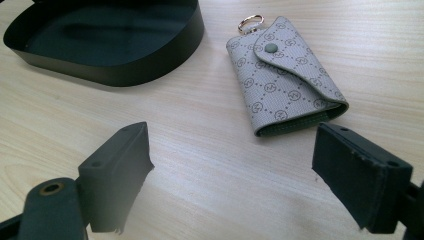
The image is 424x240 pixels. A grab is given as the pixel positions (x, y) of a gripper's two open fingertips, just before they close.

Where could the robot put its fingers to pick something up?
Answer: [[226, 90], [323, 61]]

